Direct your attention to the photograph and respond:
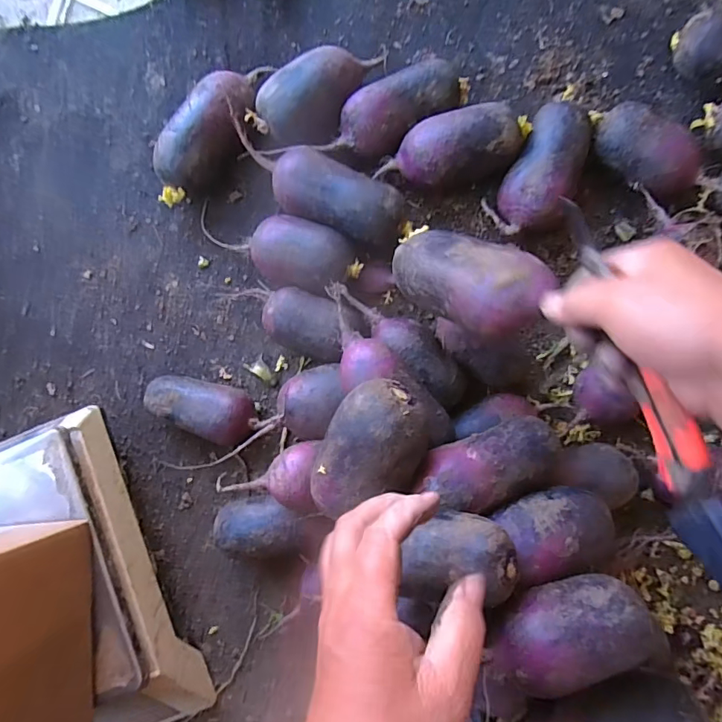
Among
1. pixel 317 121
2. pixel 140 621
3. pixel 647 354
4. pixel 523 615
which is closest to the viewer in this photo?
pixel 647 354

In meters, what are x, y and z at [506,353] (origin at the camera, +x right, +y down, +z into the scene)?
(0.133, -0.007, 0.440)

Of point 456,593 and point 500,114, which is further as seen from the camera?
point 500,114

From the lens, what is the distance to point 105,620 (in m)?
0.405

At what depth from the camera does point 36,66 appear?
1.863 ft

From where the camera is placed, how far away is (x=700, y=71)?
47.8cm

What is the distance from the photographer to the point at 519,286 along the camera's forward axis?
1.033ft

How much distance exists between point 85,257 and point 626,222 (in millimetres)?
590

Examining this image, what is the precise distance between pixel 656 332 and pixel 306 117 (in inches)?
15.53

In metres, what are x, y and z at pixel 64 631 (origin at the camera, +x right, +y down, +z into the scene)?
(-0.220, 0.200, 0.358)

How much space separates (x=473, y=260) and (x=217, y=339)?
0.307 metres

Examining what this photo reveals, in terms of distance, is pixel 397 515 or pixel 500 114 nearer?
pixel 397 515

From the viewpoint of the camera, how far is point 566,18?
0.532 metres

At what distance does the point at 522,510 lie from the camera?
0.370 m

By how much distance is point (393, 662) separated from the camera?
0.216 metres

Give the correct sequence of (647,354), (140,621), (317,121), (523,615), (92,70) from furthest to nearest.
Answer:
(92,70)
(317,121)
(140,621)
(523,615)
(647,354)

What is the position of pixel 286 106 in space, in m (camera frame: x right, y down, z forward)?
(-0.074, -0.254, 0.482)

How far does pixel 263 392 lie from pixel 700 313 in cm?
40.2

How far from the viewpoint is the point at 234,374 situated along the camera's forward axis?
1.721ft

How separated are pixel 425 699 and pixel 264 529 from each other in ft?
0.853

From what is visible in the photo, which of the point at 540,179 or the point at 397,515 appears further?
the point at 540,179

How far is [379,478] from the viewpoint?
34.9 cm

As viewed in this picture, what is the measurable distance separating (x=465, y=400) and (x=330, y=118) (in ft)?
1.045
